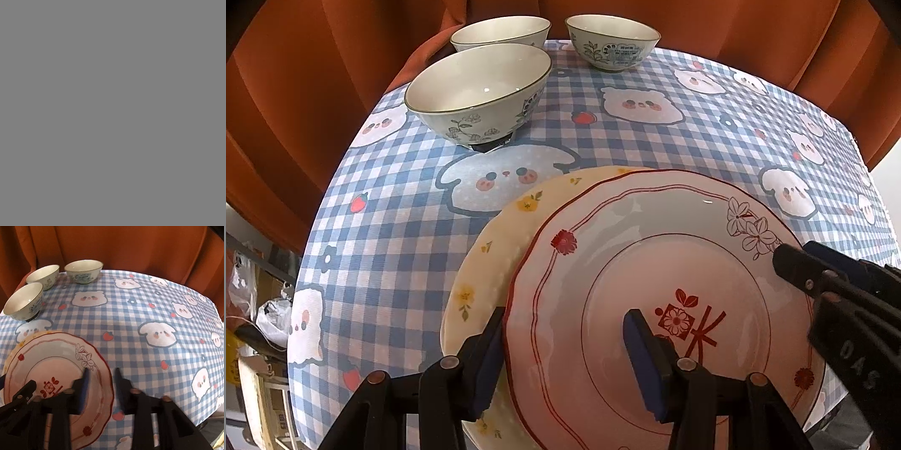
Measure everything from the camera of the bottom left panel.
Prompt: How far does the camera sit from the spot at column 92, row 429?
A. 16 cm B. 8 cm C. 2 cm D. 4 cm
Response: B

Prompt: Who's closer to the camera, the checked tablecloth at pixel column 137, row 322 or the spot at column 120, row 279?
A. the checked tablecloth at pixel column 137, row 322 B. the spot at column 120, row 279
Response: A

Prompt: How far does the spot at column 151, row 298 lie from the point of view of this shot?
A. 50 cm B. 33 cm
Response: B

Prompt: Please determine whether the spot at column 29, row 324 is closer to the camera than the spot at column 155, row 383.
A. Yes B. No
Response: B

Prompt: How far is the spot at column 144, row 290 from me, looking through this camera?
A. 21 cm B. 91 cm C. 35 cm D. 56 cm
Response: C

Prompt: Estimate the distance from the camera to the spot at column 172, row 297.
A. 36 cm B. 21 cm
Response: A

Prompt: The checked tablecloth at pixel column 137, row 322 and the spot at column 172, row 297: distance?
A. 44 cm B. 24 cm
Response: B

